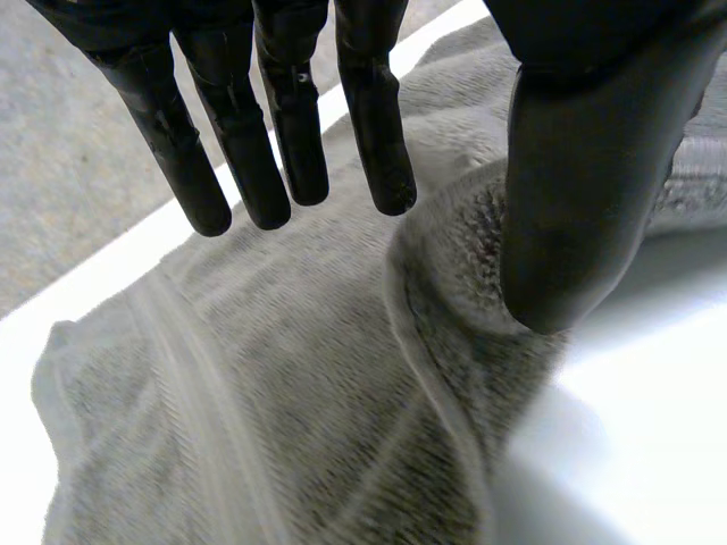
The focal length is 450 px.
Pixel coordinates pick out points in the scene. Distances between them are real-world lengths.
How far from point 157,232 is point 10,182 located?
6.79 inches

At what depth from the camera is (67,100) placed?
1.745 ft

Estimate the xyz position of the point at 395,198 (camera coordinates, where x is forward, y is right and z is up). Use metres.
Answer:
(0.146, 0.010, 0.026)

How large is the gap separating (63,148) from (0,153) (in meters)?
0.062

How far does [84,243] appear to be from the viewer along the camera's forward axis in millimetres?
579

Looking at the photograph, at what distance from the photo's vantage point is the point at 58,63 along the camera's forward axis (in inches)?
20.40

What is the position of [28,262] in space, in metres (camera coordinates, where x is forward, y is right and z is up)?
(0.552, -0.420, 0.017)

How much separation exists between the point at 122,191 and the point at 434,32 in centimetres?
52.7

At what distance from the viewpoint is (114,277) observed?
51.3 centimetres

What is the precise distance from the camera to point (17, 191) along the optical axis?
529mm

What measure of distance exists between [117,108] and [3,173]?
14.9 cm

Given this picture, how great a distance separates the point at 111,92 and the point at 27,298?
0.919 feet

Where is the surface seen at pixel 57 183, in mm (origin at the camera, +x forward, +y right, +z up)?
(547, -381, 115)

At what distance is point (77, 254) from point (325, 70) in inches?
17.55

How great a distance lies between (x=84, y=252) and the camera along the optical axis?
58.0 cm

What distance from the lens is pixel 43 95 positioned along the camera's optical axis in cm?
51.9

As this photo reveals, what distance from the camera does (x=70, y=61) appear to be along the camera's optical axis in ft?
1.720

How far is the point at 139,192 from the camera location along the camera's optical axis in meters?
0.599
